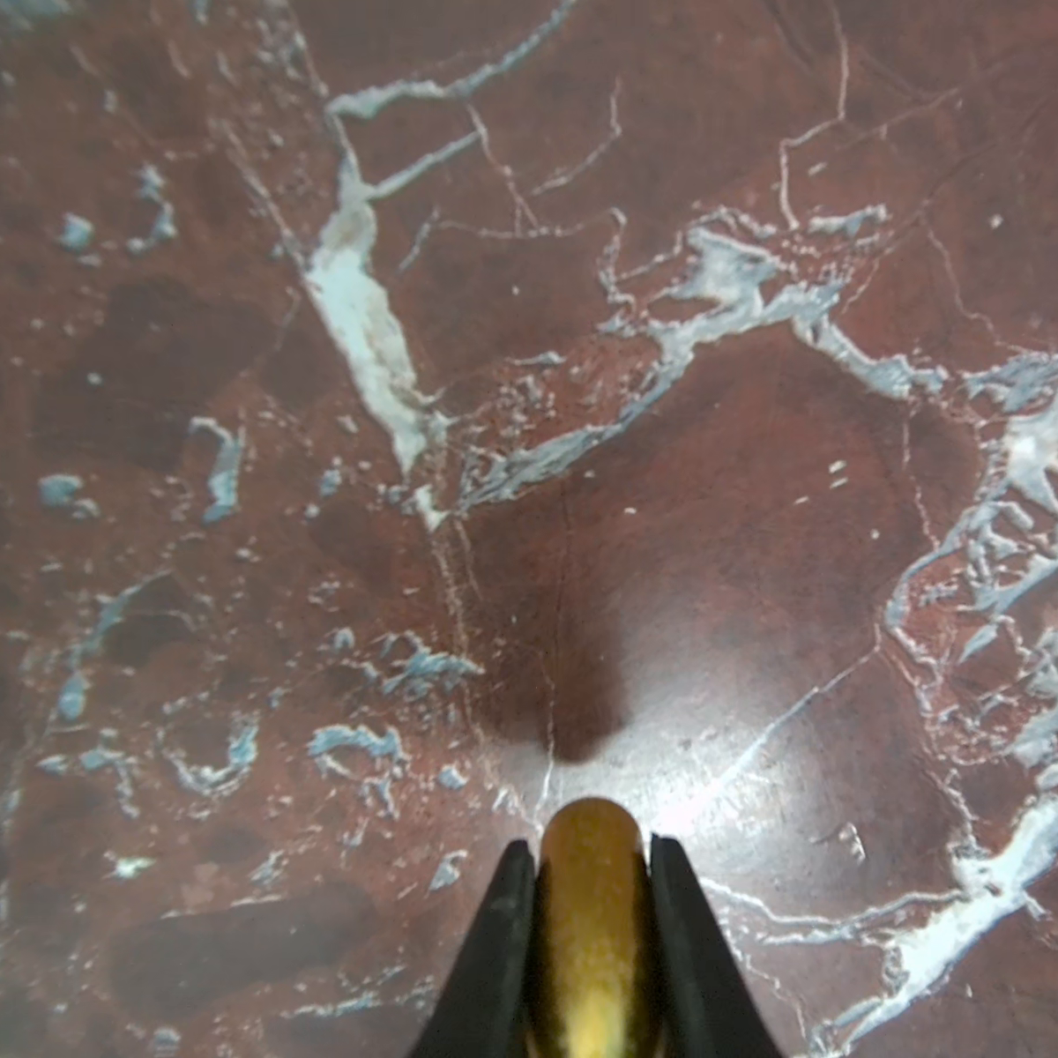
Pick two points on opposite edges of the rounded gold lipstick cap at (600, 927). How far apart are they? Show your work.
Real span ≈ 1.4 cm
Edge pixels: (540, 927), (648, 927)
Span in the image = 648 - 540 = 108 px
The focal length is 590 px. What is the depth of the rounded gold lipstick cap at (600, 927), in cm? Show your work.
Depth = focal length · real span / span in the image = 590 · 1.4 / 108 = 7.6 cm
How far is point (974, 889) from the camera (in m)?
0.129
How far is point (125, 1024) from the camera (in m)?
0.119
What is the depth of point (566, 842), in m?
0.088
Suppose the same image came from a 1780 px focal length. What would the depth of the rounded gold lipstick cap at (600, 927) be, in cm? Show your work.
Depth = focal length · real span / span in the image = 1780 · 1.4 / 108 = 23.1 cm
